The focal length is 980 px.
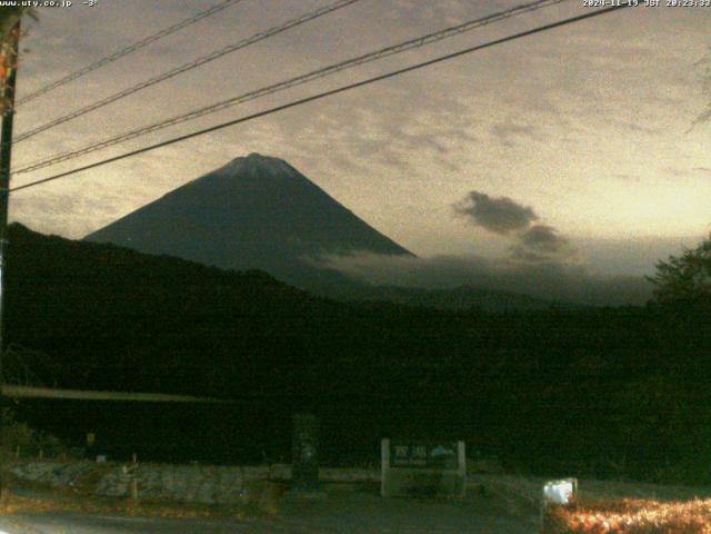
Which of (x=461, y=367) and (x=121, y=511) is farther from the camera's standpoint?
(x=461, y=367)

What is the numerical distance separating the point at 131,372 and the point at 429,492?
25.0m

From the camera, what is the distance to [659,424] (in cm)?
3306

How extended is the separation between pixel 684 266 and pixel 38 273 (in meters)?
32.5

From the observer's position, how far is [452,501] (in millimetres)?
21578

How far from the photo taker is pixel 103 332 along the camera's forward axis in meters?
47.2

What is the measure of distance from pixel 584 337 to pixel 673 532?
111 ft

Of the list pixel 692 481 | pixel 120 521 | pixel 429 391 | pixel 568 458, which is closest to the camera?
pixel 120 521

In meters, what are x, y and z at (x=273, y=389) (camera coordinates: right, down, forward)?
(-3.71, 5.57, 44.59)

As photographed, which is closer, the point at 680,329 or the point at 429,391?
the point at 680,329

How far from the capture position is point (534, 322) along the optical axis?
4588 cm

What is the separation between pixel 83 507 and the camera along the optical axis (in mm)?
16906

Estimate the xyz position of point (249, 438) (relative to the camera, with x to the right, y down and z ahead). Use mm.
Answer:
(-4108, 6647, 38031)

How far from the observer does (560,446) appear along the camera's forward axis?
3744 cm

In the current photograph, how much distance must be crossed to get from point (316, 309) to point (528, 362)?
16.2 m

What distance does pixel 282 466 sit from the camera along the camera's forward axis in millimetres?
25047

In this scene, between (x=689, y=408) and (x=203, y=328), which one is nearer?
(x=689, y=408)

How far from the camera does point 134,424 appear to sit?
125 ft

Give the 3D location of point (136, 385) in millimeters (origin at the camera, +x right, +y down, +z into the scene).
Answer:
(-9711, 5237, 43469)

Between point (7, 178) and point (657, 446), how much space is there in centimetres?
2405

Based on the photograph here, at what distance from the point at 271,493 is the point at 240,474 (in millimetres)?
2527

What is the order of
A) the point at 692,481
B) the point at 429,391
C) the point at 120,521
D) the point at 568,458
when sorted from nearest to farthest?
the point at 120,521
the point at 692,481
the point at 568,458
the point at 429,391

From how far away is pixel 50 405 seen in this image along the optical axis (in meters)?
37.9
